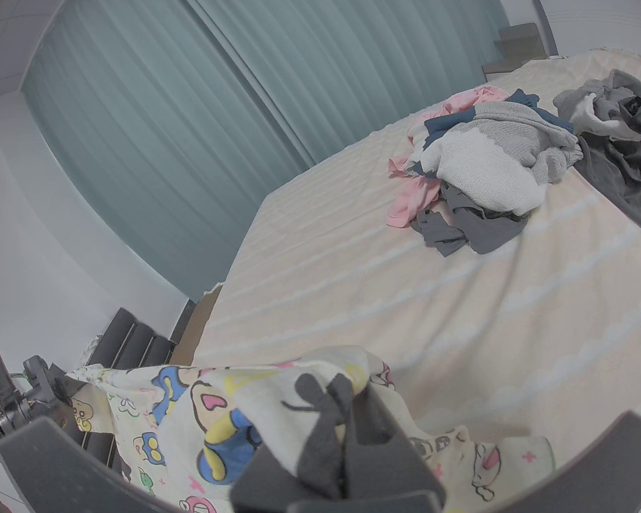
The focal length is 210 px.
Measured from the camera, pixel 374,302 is 25.7 centimetres away.
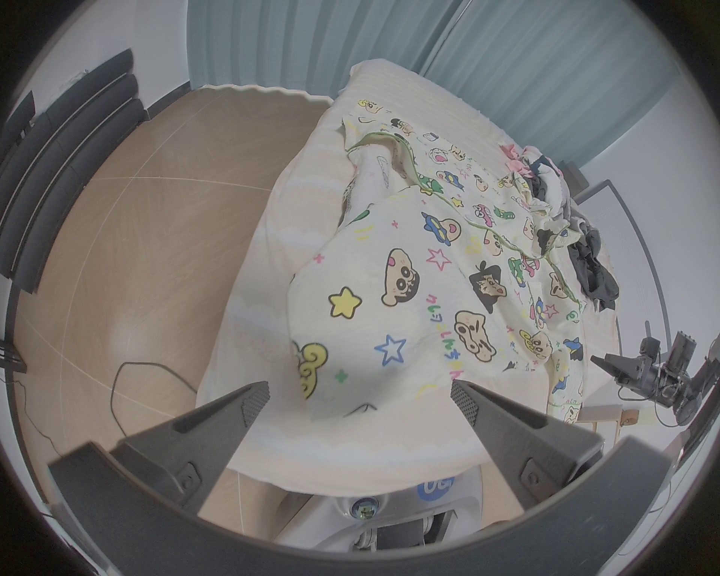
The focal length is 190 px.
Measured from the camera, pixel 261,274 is 15.6 centimetres away.
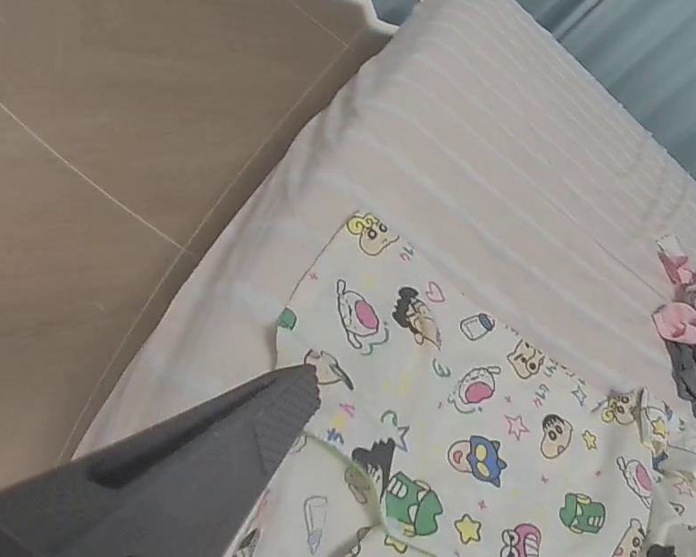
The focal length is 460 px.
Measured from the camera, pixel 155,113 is 88.5 centimetres away.
